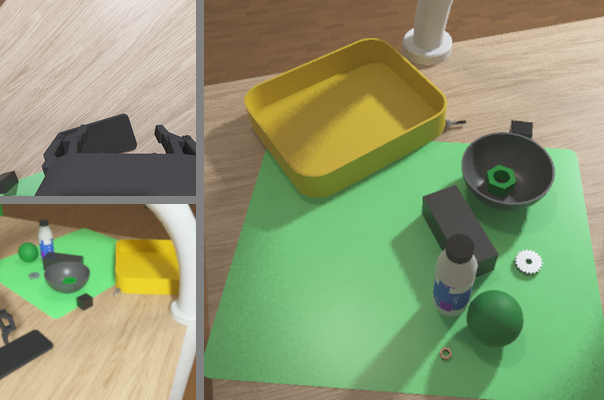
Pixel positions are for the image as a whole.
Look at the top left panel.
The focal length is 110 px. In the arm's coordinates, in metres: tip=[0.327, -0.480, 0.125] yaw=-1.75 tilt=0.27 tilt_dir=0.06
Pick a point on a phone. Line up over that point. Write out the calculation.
Phone: pixel (108, 135)
Spot straight below the gripper: (121, 110)
Gap right in the image ≈ -0.025 m
Gap up in the image ≈ -0.051 m
Image right, in the arm's axes = (cos(yaw), sin(yaw)) = (cos(-1.75), sin(-1.75)) = (-0.178, -0.984)
Image up, in the arm's axes = (-sin(yaw), cos(yaw)) = (0.984, -0.178)
Move = gap right × image right + gap up × image up = -0.025 × (-0.178, -0.984) + (-0.051) × (0.984, -0.178) = (-0.046, 0.034) m
Target = tip + move = (0.327, -0.480) + (-0.046, 0.034) = (0.281, -0.446) m
Distance to move = √((-0.046)² + 0.034²) = 0.057 m
Lined up already (within 0.02 m)? 0.057 ≥ 0.02, so no
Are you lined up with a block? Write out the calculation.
Block: pixel (3, 183)
Spot straight below the gripper: (121, 110)
Gap right in the image ≈ -0.243 m
Gap up in the image ≈ -0.153 m
Image right, in the arm's axes = (cos(yaw), sin(yaw)) = (cos(-1.75), sin(-1.75)) = (-0.178, -0.984)
Image up, in the arm's axes = (-sin(yaw), cos(yaw)) = (0.984, -0.178)
Move = gap right × image right + gap up × image up = -0.243 × (-0.178, -0.984) + (-0.153) × (0.984, -0.178) = (-0.107, 0.266) m
Target = tip + move = (0.327, -0.480) + (-0.107, 0.266) = (0.220, -0.214) m
Distance to move = √((-0.107)² + 0.266²) = 0.287 m
Lined up (within 0.02 m)? 0.287 ≥ 0.02, so no
